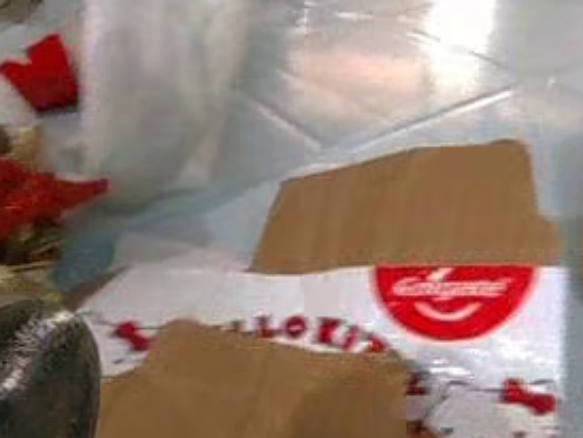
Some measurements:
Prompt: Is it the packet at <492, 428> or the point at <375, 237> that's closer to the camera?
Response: The packet at <492, 428> is nearer.

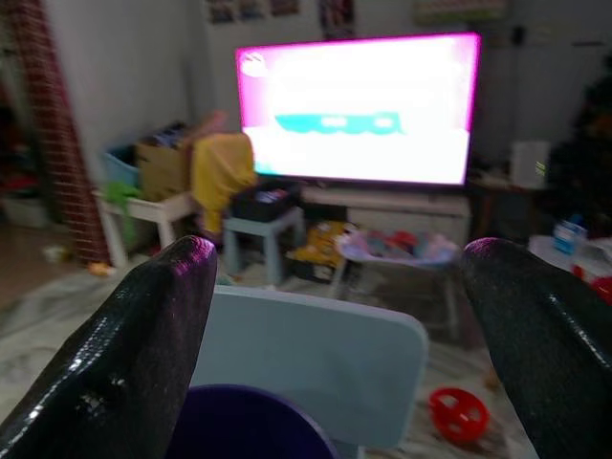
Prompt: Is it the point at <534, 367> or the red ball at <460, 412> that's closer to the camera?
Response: The point at <534, 367> is nearer.

